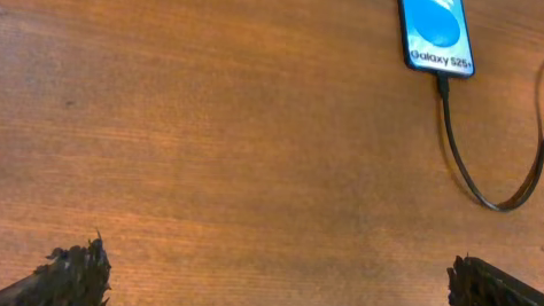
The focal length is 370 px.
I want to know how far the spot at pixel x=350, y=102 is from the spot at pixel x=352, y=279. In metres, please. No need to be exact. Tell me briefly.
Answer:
~0.14 m
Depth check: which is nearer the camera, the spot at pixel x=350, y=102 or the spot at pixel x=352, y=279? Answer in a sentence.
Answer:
I'd say the spot at pixel x=352, y=279.
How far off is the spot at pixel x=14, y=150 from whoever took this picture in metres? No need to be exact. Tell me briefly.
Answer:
0.24 m.
